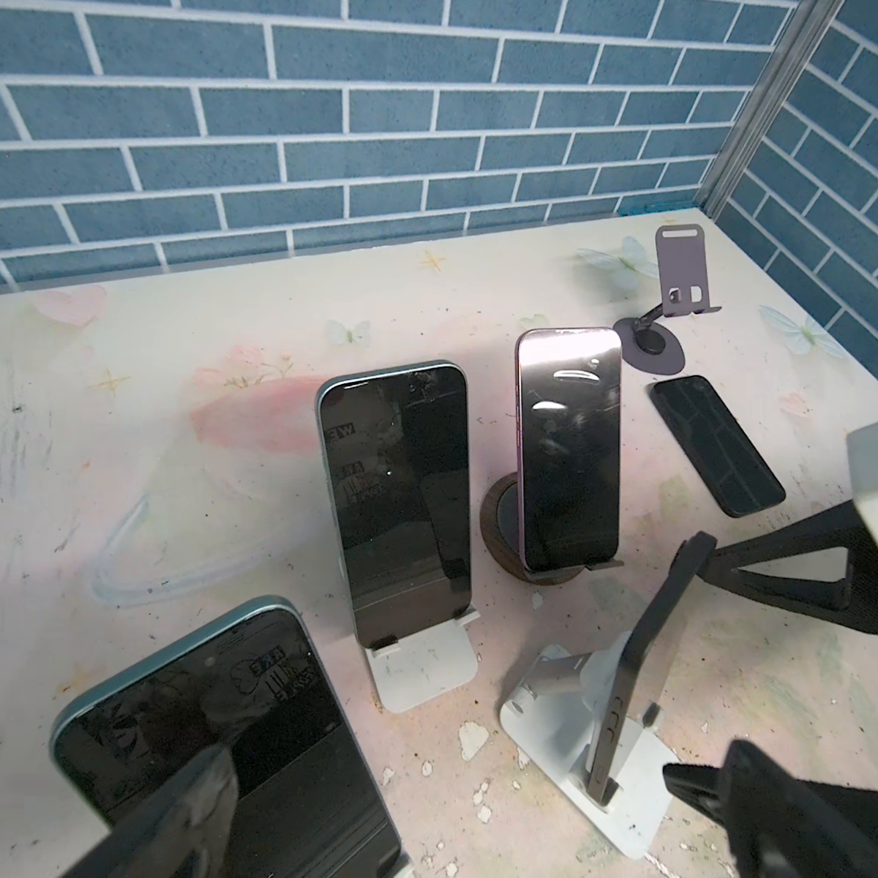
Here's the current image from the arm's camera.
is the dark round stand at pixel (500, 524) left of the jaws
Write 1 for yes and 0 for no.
0
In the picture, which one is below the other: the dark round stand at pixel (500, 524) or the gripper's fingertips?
the gripper's fingertips
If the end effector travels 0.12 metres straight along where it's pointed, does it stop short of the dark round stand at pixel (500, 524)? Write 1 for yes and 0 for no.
1
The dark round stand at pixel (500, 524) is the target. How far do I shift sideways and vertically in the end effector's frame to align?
0.019 metres right and 0.116 metres down
